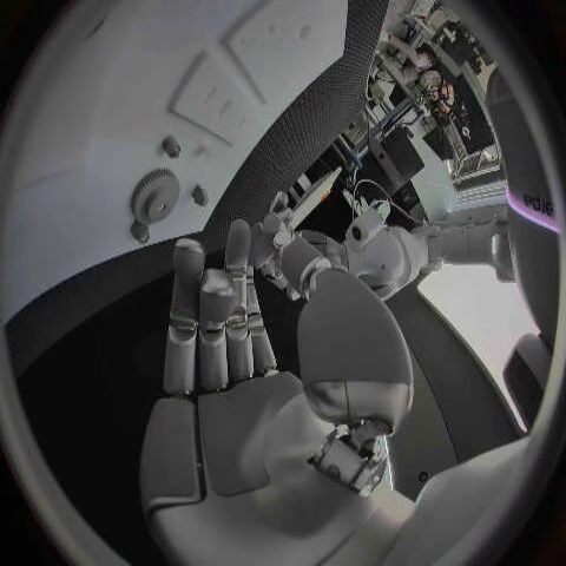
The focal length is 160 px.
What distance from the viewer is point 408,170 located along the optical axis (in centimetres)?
74.8

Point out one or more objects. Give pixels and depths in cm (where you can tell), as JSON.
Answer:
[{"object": "board", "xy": [106, 106]}, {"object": "gear", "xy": [156, 192], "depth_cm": 12.8}]

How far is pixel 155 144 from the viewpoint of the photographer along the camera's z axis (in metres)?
0.098

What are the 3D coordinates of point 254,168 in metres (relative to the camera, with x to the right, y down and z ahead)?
(-0.051, -0.191, 0.294)

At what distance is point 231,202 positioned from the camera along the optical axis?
0.338 meters

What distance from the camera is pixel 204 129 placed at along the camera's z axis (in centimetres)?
13.3

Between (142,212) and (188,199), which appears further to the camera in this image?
(188,199)

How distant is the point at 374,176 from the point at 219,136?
47.14 inches

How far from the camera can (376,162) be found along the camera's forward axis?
2.912 ft

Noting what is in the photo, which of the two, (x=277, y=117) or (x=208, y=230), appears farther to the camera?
(x=208, y=230)

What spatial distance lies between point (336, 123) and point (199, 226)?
0.462m

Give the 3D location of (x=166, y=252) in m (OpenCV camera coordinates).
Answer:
(-0.216, -0.047, 0.258)

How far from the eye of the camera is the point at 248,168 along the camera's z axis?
277mm

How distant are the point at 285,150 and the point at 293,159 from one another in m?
0.086

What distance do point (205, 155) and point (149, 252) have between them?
15.7 cm

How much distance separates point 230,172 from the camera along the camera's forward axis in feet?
0.797

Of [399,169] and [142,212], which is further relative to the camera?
[399,169]

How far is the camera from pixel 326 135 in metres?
0.405
